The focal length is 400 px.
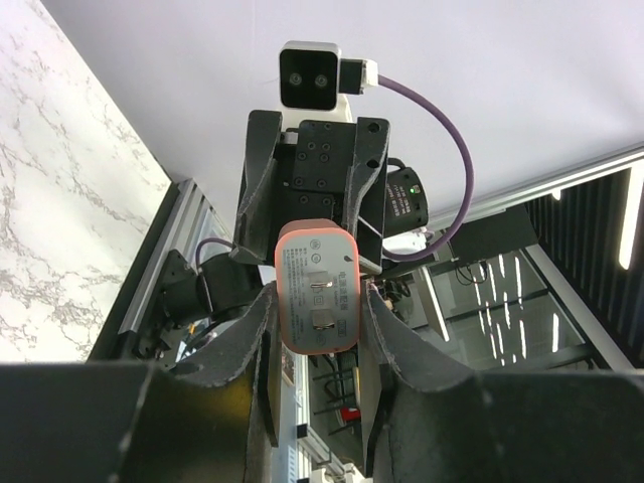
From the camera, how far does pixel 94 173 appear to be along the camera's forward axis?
516 millimetres

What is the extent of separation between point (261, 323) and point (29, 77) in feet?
1.76

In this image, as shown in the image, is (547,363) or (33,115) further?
(547,363)

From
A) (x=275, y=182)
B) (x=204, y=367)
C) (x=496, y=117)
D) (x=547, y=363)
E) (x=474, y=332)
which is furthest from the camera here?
(x=474, y=332)

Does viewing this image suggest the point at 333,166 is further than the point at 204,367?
Yes

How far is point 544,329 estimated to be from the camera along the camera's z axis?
407.0cm

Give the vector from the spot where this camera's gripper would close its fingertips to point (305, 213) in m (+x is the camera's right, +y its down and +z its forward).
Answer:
(-0.013, -0.038, 0.108)

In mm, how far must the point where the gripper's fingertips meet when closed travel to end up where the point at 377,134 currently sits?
138

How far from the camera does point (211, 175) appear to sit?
793mm

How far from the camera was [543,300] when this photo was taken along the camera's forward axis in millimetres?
4144

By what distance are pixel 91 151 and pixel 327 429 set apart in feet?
11.07

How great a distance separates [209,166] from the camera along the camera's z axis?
780mm

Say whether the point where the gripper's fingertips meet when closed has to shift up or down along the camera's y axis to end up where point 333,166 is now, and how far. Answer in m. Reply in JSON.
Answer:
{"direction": "up", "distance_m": 0.069}

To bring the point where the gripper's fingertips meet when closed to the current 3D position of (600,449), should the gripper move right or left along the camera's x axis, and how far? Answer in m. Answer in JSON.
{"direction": "right", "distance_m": 0.023}

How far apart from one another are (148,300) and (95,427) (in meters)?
0.54

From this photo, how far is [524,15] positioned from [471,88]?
0.427 ft

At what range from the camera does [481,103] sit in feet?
2.36

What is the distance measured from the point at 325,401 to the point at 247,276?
3.42m

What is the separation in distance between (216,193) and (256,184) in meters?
0.65

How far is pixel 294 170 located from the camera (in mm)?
261

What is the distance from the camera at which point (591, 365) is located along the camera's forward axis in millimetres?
3619

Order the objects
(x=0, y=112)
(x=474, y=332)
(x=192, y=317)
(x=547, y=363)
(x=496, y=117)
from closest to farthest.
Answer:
(x=0, y=112)
(x=192, y=317)
(x=496, y=117)
(x=547, y=363)
(x=474, y=332)

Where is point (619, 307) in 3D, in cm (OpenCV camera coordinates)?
(245.0, 54.2, 327.8)

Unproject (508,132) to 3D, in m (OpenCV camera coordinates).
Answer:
(0.352, -0.216, 0.764)

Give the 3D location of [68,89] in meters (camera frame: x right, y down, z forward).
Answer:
(-0.346, -0.206, 0.521)

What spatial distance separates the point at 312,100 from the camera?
0.932ft
